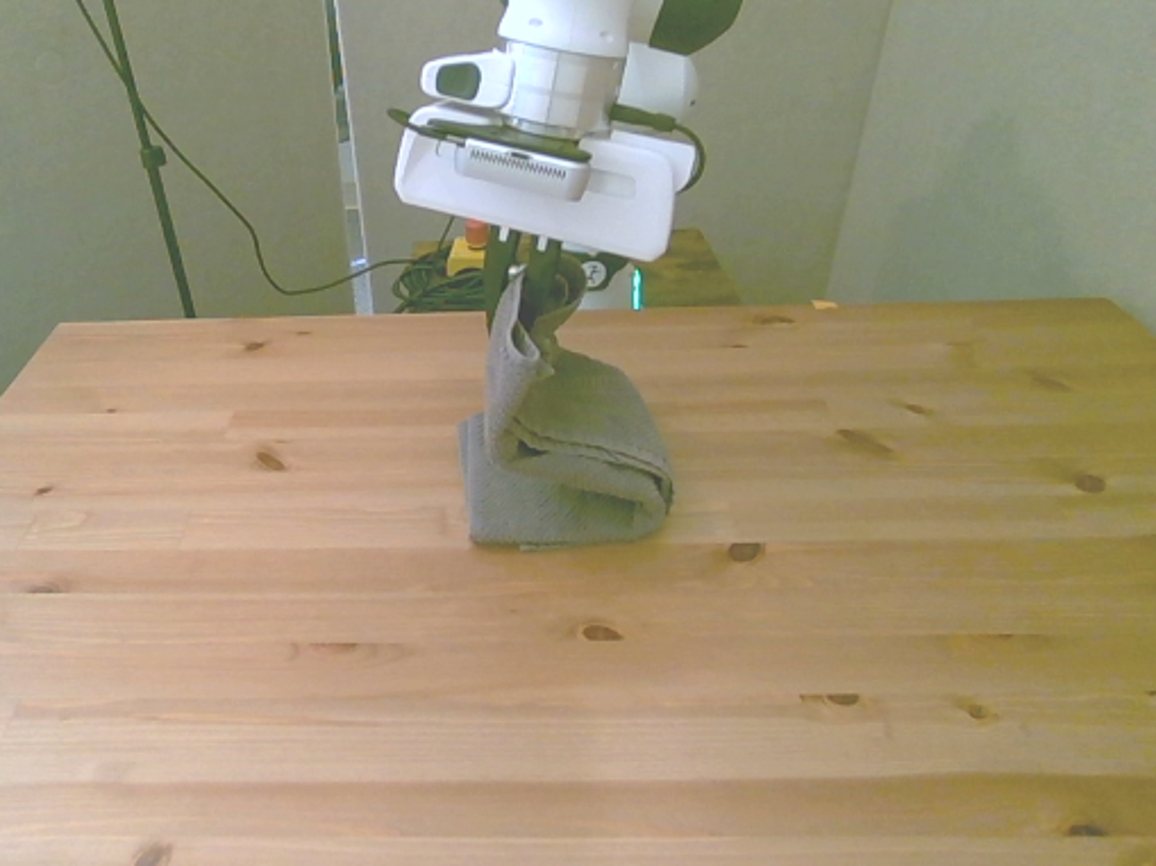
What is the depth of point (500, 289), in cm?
65.8
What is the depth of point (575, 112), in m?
0.571
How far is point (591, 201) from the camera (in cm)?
60.6
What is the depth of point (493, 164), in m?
0.618
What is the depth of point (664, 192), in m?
0.590
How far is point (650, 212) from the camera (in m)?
0.597
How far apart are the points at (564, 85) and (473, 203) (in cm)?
10.9
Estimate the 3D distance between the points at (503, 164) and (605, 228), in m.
0.083
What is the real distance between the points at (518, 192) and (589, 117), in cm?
7.2
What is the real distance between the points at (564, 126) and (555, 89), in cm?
3.1
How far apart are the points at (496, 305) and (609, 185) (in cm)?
12.3
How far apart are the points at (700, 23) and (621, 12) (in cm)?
9.5
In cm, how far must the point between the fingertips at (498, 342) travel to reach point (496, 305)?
3.4
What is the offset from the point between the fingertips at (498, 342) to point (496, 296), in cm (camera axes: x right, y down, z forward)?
-0.3, -3.3, -2.5
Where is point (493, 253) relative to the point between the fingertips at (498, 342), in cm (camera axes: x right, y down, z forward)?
-0.5, -6.3, -3.6
